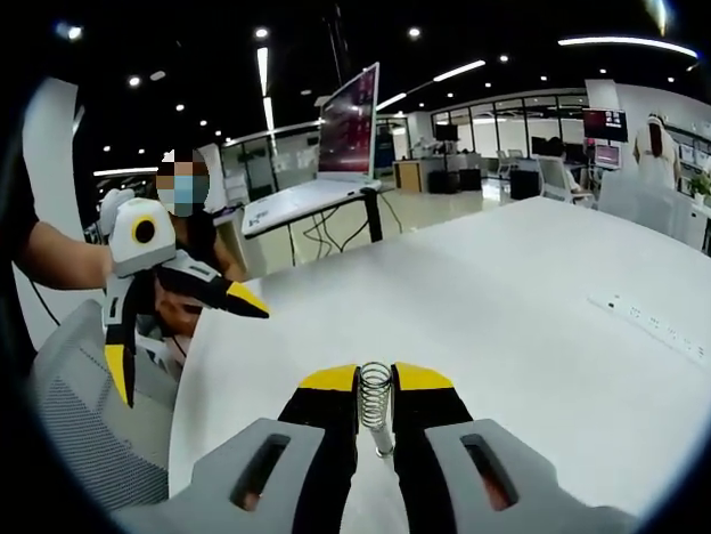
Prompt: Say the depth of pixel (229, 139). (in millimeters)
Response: Roughly 4540 mm

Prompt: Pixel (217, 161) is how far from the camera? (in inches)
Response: Roughly 179.9 in

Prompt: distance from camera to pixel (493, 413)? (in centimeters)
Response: Roughly 16.0 cm

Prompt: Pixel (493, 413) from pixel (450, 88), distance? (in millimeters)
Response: Roughly 6178 mm

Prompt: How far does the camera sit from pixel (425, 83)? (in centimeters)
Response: Roughly 383.2 cm

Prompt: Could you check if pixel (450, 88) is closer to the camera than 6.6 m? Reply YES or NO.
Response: YES

